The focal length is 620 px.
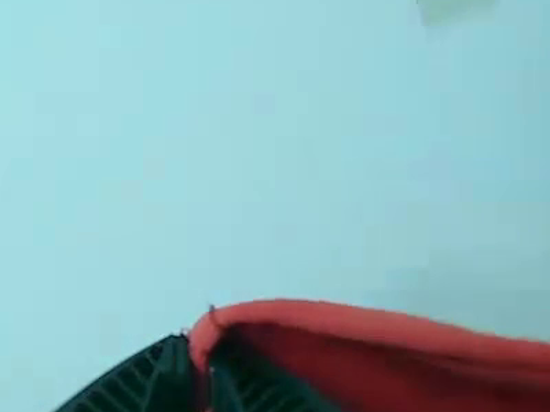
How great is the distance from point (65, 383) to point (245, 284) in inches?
7.32

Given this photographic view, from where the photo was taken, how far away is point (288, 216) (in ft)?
1.704

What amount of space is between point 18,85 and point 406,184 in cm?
31.6

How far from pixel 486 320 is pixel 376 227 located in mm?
148

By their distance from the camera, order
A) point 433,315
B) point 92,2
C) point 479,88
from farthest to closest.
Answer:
point 433,315
point 479,88
point 92,2

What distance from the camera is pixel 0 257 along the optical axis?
490mm

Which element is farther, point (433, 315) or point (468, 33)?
point (433, 315)

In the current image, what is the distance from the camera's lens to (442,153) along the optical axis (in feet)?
1.721

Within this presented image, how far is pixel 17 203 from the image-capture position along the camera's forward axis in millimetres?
480

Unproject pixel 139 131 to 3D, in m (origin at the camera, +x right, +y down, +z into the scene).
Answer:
(-0.105, -0.058, 0.482)

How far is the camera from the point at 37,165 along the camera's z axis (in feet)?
1.558

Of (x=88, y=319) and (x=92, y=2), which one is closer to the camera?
(x=92, y=2)

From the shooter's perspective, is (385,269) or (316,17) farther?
(385,269)

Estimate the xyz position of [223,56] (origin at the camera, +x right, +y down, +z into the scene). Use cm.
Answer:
(-4.0, -11.3, 47.9)

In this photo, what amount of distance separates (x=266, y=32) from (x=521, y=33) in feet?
0.643

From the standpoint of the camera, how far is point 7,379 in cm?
52.7

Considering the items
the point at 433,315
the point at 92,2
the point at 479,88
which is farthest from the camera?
the point at 433,315

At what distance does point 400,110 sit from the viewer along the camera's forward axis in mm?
509

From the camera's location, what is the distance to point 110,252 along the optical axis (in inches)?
19.86

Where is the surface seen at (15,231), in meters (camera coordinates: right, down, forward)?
(-0.208, 0.020, 0.486)

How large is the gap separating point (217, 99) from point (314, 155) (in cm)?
9.0

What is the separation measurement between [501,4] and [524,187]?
15.0cm

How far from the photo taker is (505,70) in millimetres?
509
